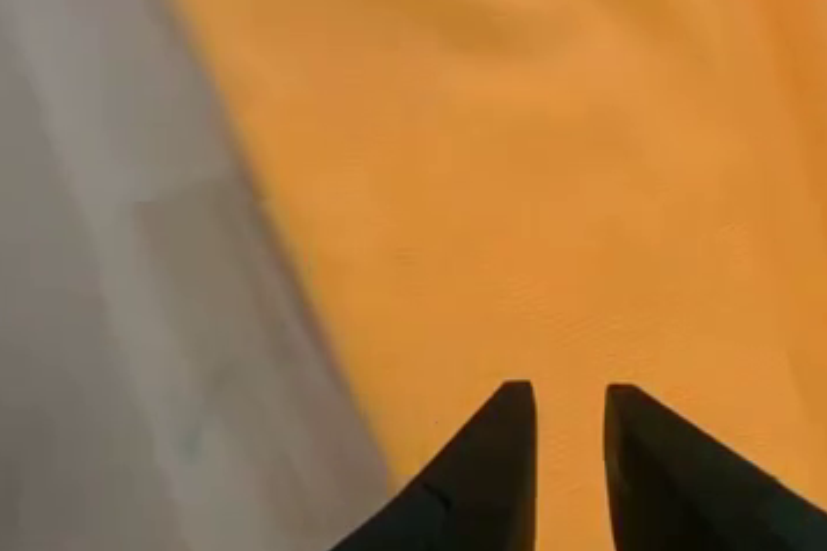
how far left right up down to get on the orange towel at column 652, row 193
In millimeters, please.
Right 29 mm and up 3 mm
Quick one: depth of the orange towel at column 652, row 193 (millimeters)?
~217 mm
